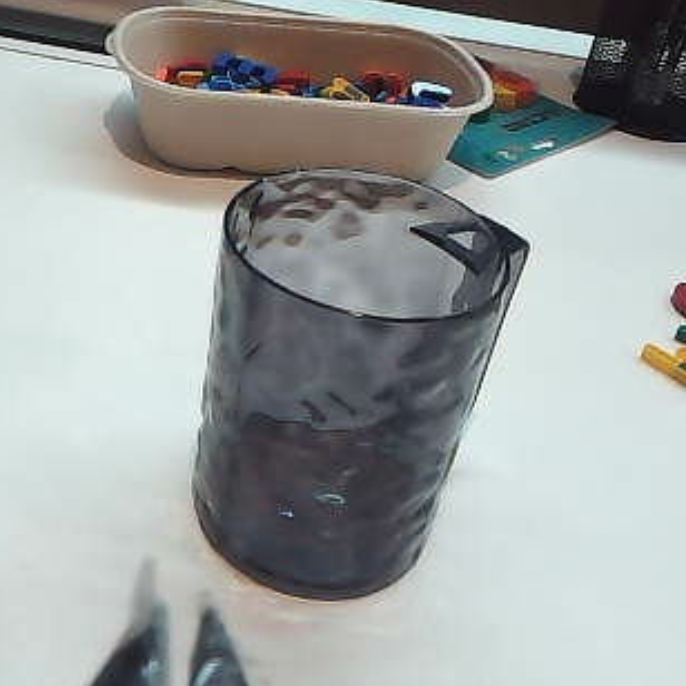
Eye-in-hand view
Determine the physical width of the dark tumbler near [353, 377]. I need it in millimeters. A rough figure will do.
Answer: Approximately 71mm.
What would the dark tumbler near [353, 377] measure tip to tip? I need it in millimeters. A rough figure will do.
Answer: Approximately 120mm.
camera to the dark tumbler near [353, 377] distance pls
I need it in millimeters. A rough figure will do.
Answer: Approximately 240mm.
